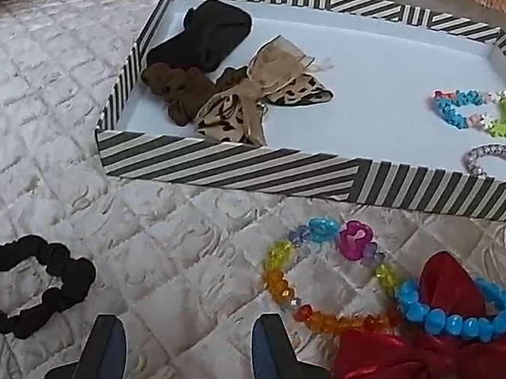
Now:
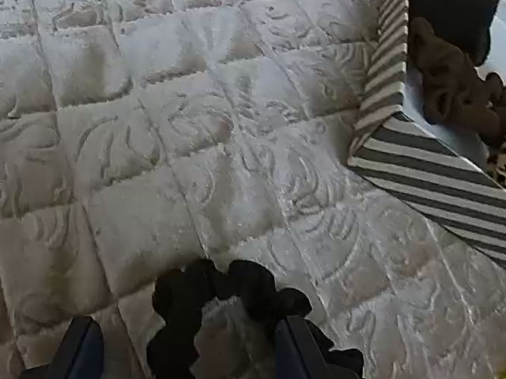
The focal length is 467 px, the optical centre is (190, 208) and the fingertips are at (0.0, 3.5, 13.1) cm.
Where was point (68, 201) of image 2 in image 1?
out of view
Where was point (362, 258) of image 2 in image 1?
[119, 219]
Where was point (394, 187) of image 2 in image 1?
[138, 173]
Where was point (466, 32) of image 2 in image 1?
[189, 54]
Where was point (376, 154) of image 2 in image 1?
[109, 159]
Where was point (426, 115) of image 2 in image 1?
[175, 121]
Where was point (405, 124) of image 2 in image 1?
[109, 133]
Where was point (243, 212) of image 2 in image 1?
[41, 218]
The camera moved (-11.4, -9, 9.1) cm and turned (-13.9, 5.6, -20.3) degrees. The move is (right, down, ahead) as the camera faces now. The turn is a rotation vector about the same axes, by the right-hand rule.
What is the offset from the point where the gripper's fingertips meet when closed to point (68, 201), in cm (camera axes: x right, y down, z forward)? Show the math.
Same point in image 1: out of view, so can't triangulate
Depth by eye ~ 13.8 cm
Right of the camera = (x - centre x) * depth / focal length = (68 - 190) * 13.8 / 467 = -3.6 cm
Down from the camera = (y - centre y) * depth / focal length = (201 - 208) * 13.8 / 467 = -0.2 cm
From the fingertips = (right, down, depth) - fingertips = (-3.6, -0.2, 13.8) - (0.0, 3.5, 13.1) = (-3.6, -3.7, 0.7) cm
Would the fingertips close on that exact spot? no
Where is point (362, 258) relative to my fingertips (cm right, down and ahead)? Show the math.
Same point in image 1: (119, 219)
Lens distortion: small
With the camera's turn undone = (119, 219) rotated by (13.9, -5.6, 20.3) degrees = (90, 70)
Shift in x = 90 - 362 = -272 px
Pixels from centre = 90 - 190 = -100 px
Depth = (focal length * move right - pixels from centre * move ahead) / shift = (467 * (-11.4) - (-100) * 9.1) / (-272) = (-5323.8 - (-910)) / (-272) = -4413.8 / (-272) = 16.2 cm
Right of the camera ~ 6.3 cm
Down from the camera ~ 1.8 cm
From the fingertips = (right, down, depth) - fingertips = (6.3, 1.8, 16.2) - (0.0, 3.5, 13.1) = (6.3, -1.7, 3.1) cm
Would the fingertips close on that exact spot? no
